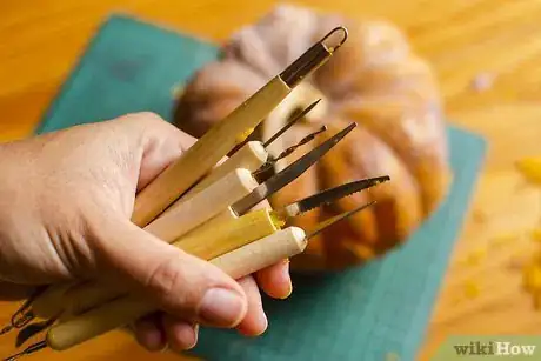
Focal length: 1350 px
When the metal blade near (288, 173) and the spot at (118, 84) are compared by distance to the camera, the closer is the metal blade near (288, 173).
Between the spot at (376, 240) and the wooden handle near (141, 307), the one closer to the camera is the wooden handle near (141, 307).
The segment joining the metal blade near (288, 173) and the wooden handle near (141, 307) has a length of 83 mm.
